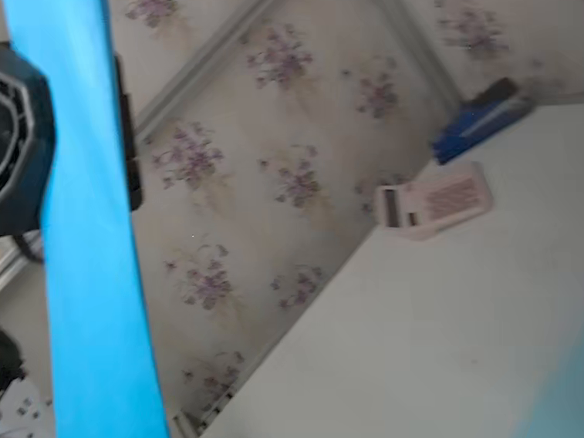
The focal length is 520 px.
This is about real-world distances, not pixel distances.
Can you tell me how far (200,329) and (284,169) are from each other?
0.988ft

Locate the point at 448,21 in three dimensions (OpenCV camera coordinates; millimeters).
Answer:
(250, -315, 951)

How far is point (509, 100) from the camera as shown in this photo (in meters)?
0.90

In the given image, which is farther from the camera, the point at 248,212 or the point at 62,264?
the point at 248,212

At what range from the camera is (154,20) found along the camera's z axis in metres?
0.79

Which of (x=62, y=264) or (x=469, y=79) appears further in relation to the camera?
(x=469, y=79)

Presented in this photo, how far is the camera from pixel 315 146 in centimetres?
96.8

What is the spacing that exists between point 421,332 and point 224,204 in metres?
0.36

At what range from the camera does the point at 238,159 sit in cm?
90.1

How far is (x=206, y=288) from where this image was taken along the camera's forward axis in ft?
2.95

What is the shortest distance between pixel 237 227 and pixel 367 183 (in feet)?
0.88

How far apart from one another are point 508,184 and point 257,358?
1.540 ft

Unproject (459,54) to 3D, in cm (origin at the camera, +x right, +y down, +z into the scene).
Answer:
(27.7, -27.2, 99.1)

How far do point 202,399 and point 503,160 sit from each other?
1.950 ft

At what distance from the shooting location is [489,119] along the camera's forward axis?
90.9 centimetres

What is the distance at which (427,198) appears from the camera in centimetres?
85.6

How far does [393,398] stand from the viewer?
2.194 ft

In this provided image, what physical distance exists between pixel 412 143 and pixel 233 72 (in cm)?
37.8

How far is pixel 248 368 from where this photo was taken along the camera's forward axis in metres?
0.94

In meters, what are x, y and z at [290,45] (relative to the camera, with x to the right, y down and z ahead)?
(-0.009, -0.284, 0.918)

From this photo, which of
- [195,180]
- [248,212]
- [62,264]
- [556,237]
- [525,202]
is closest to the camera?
[62,264]

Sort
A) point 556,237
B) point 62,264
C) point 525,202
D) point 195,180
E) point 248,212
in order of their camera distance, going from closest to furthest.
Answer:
point 62,264 → point 556,237 → point 525,202 → point 195,180 → point 248,212

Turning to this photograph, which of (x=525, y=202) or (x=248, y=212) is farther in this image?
(x=248, y=212)
